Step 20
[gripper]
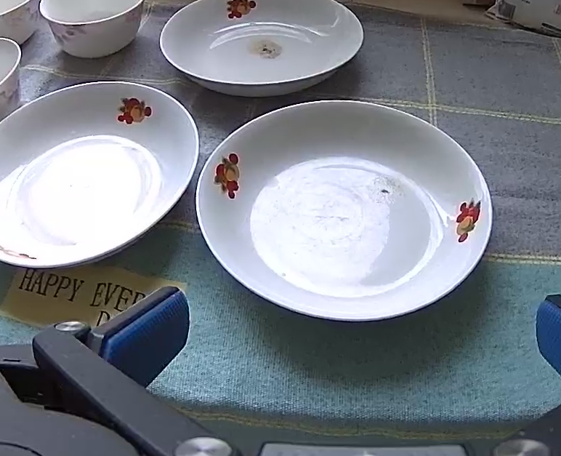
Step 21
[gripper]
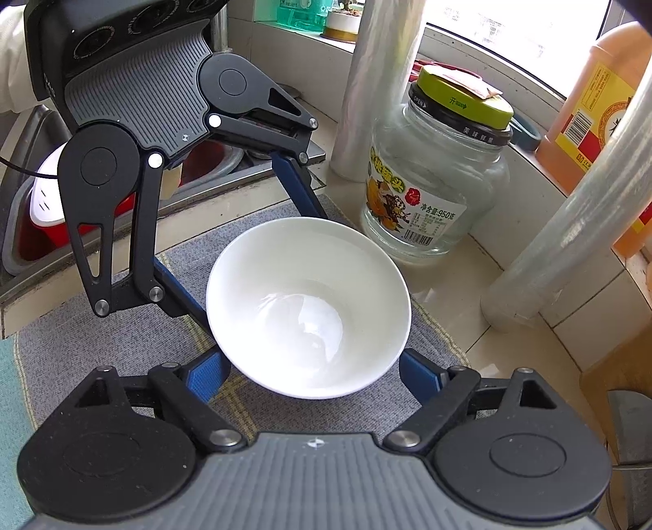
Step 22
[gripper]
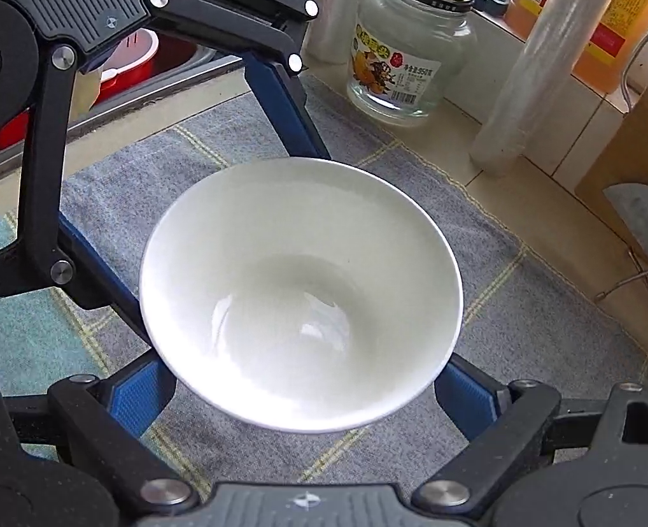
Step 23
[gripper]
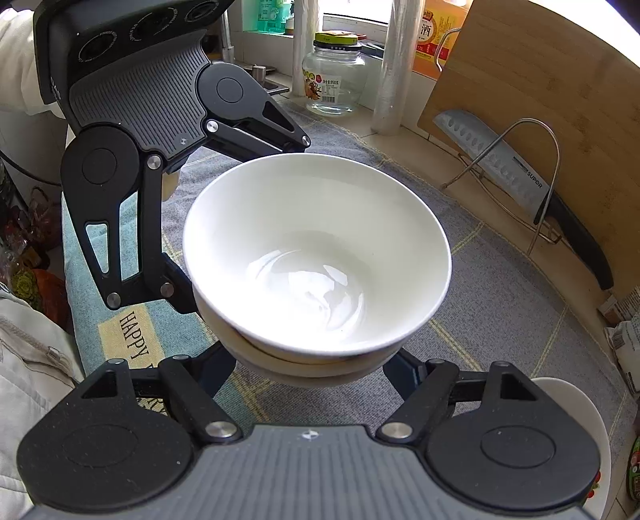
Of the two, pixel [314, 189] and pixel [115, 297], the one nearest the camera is pixel [115, 297].
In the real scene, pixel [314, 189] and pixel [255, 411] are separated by 15.0 centimetres, point to point.
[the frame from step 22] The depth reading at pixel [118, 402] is 10.1 centimetres.
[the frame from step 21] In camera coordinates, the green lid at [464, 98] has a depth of 14.2 centimetres.
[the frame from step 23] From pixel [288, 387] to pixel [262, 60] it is 82.0 centimetres.
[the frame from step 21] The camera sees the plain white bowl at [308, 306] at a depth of 18.1 centimetres.
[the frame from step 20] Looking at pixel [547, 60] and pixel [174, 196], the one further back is pixel [547, 60].
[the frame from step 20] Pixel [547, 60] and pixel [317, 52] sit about 23.6 centimetres from each other.
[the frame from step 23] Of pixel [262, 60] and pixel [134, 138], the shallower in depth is pixel [134, 138].
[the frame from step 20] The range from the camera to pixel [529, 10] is 50.4 centimetres.
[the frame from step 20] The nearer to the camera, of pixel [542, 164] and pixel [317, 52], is pixel [542, 164].
